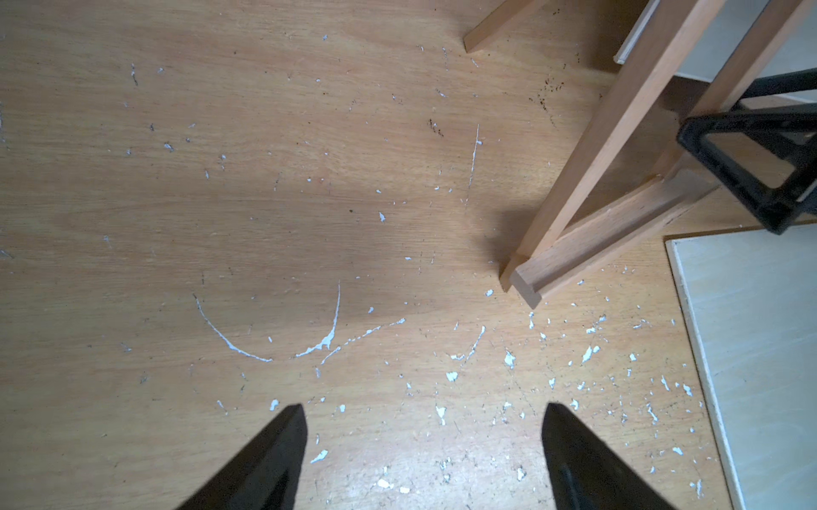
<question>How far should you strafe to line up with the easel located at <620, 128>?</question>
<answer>Roughly 3.9 in to the right.</answer>
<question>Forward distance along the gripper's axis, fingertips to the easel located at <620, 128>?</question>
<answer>About 3.5 in, forward only.</answer>
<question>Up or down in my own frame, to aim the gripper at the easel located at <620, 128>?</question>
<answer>The gripper should go up.</answer>
